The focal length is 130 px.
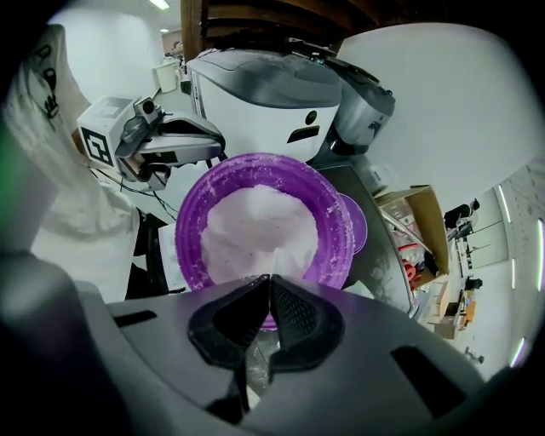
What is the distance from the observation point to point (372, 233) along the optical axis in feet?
1.047

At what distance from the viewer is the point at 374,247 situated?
305 millimetres

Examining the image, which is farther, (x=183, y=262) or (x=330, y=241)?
(x=330, y=241)

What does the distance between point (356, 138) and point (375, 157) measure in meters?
0.541

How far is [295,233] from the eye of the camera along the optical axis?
0.171m

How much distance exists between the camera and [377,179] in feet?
2.257

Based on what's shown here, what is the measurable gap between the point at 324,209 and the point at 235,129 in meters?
0.356

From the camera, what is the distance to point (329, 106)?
1.139ft

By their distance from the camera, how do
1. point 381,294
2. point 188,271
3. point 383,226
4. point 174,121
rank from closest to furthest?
point 188,271, point 174,121, point 381,294, point 383,226

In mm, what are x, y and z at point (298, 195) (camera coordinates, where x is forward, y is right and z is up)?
(181, 38, 26)

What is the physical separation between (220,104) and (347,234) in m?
0.433

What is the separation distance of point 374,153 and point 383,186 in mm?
535

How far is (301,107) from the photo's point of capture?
305 millimetres

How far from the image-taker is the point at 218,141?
0.456ft

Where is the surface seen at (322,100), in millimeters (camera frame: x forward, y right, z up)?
(309, 158, 356)

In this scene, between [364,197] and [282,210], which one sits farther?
[364,197]

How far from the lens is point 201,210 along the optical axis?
0.124m

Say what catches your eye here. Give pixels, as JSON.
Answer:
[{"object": "powder", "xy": [261, 224]}]
